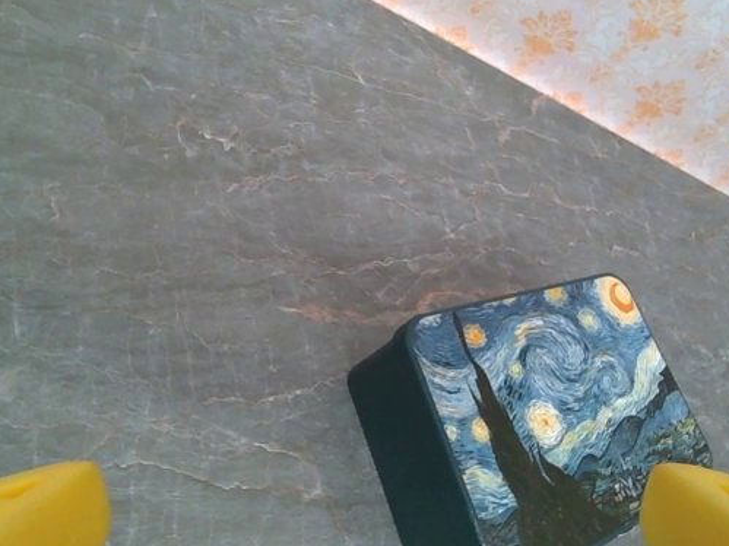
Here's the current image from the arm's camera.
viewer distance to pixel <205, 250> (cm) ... 33
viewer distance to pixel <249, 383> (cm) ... 30
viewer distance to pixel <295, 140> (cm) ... 39
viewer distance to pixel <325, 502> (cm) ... 29
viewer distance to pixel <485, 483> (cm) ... 25
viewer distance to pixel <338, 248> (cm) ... 37
